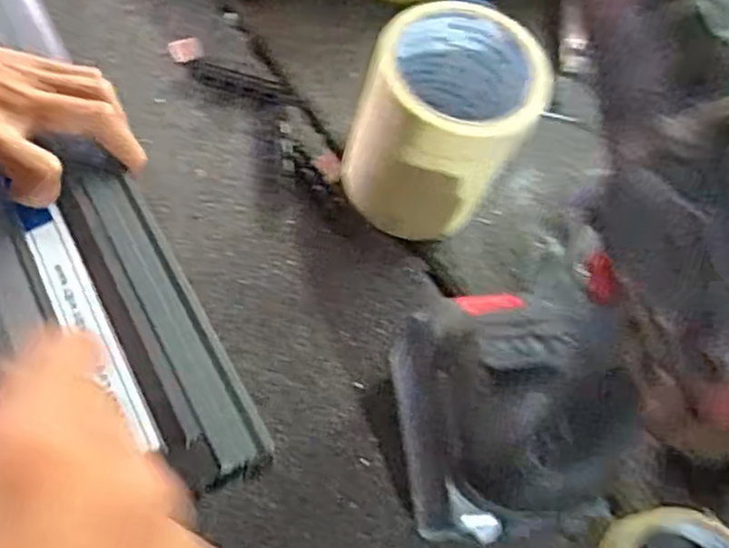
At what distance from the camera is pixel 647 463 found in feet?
1.471

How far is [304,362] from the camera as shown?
443 millimetres

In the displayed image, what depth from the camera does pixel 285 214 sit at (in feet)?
1.588

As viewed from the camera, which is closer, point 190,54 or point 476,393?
point 476,393

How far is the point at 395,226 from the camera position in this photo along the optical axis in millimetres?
475

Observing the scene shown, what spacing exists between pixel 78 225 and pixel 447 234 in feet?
0.785

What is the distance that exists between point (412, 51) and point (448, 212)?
0.102 m

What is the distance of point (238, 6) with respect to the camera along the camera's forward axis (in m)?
0.555

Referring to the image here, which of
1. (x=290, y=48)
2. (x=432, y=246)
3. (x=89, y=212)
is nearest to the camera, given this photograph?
(x=89, y=212)

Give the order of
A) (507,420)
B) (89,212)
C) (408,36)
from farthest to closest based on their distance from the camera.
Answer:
(408,36)
(89,212)
(507,420)

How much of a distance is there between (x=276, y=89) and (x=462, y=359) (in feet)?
0.940

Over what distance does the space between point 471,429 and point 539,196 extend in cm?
24.9

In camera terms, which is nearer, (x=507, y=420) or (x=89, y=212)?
(x=507, y=420)

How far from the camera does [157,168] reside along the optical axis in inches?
18.88

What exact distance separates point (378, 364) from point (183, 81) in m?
0.256

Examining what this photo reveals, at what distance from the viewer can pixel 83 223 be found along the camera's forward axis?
368 mm

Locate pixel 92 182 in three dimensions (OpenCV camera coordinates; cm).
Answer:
(-15.0, -5.1, 37.6)

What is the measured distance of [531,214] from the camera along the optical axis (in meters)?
0.516

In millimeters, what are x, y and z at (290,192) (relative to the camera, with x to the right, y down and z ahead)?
(-53, -57, 490)

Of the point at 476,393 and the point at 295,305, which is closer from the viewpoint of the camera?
the point at 476,393

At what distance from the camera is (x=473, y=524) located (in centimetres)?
33.7

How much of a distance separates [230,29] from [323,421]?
31.5cm

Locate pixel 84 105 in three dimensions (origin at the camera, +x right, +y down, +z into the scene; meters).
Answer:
(-0.148, -0.089, 0.361)
